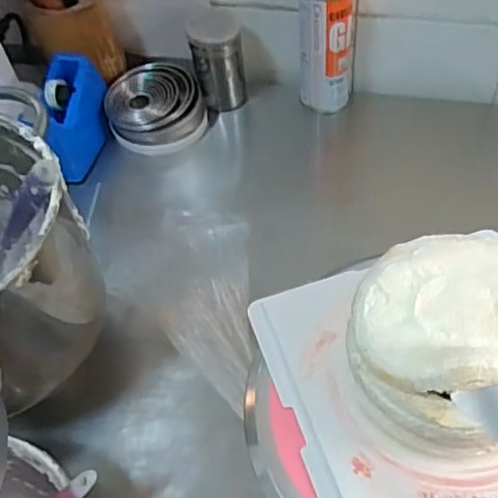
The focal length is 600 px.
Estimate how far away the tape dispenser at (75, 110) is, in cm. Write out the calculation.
Opposite edges: (73, 54), (78, 184)
Actual size ≈ 16.1 cm
Size in the image = √((78 − 73)² + (184 − 54)²) = 130 px
Depth = focal length × actual size ÷ size in the image = 600 × 16.1 ÷ 130 = 74.3 cm
